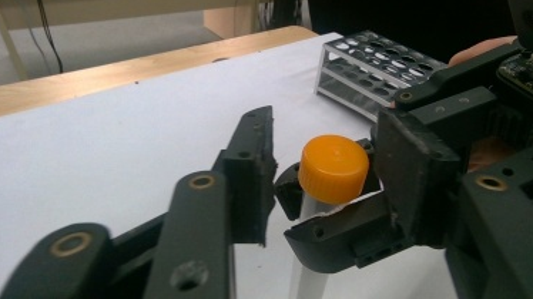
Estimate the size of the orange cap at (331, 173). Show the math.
Real size ≈ 2.2 cm
Edges: (322, 203), (343, 136)
Size in pixels = √((343 − 322)² + (203 − 136)²) = 70 px
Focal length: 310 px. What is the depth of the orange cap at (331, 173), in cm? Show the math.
Depth = focal length × real size ÷ size in pixels = 310 × 2.2 ÷ 70 = 9.7 cm
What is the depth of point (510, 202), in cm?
5.9
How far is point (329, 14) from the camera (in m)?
1.418
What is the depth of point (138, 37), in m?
2.042
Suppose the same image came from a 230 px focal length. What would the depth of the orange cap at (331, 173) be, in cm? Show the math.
Depth = focal length × real size ÷ size in pixels = 230 × 2.2 ÷ 70 = 7.2 cm
